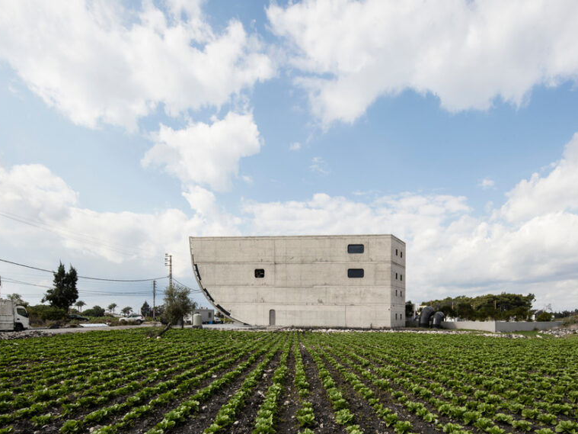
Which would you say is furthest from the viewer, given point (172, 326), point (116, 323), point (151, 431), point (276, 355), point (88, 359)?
point (116, 323)

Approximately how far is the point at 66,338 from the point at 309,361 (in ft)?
77.7

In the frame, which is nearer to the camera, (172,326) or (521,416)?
(521,416)

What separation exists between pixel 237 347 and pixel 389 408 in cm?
1731

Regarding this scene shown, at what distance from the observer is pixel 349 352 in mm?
24343

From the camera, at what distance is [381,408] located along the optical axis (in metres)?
10.7

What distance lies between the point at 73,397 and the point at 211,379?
205 inches

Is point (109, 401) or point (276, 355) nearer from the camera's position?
point (109, 401)

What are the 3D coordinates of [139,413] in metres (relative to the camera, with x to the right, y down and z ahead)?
(-4.07, 5.36, 10.20)

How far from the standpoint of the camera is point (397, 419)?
996 centimetres

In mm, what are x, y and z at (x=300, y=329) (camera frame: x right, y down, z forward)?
(1542, 15680, 52838)

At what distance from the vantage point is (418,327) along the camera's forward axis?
61764 mm

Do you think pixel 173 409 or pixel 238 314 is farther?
pixel 238 314

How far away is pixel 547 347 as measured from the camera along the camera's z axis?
30.0 meters

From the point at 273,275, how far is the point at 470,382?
43.7 metres

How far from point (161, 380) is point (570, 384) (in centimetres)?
1526

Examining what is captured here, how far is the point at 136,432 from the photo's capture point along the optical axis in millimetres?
9080

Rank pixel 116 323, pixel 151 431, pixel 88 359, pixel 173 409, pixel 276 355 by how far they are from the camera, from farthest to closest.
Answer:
pixel 116 323 → pixel 276 355 → pixel 88 359 → pixel 173 409 → pixel 151 431

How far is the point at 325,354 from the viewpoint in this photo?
23397mm

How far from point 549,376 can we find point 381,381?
8465 millimetres

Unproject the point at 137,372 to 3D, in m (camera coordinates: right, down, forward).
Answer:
(-6.33, 6.53, 15.64)

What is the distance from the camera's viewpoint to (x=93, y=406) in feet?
36.8

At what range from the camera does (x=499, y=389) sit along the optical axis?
13.6 metres
